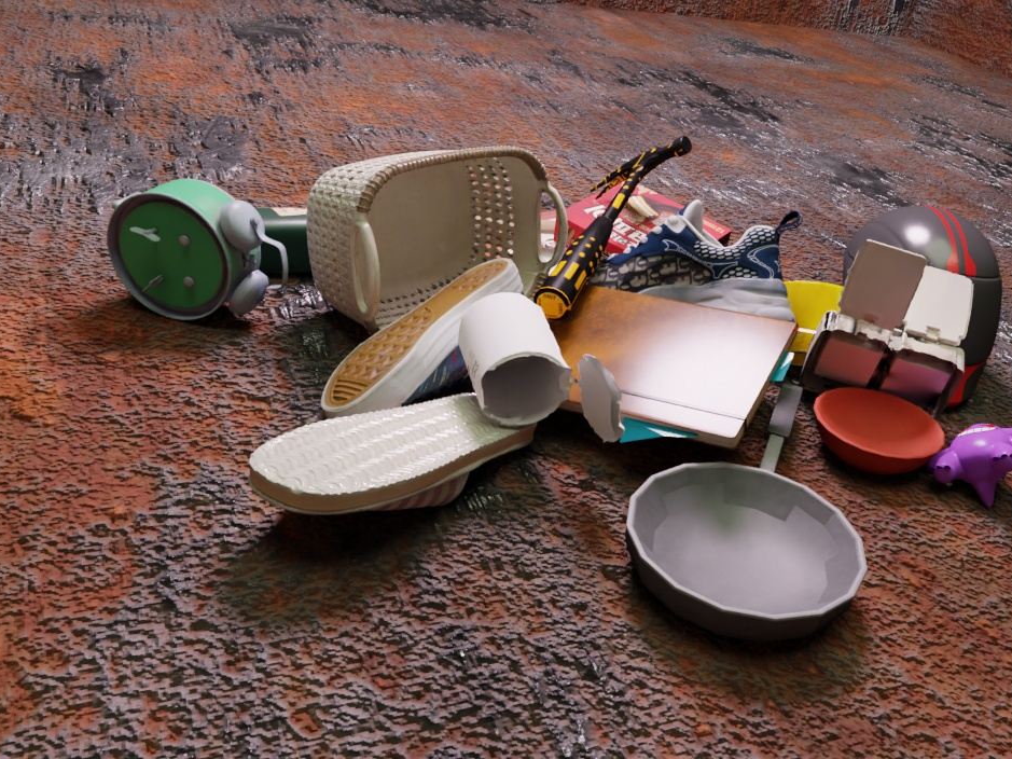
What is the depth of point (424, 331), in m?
0.842
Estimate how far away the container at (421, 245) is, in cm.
98.6
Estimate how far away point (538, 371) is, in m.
0.758
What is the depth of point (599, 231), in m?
0.993
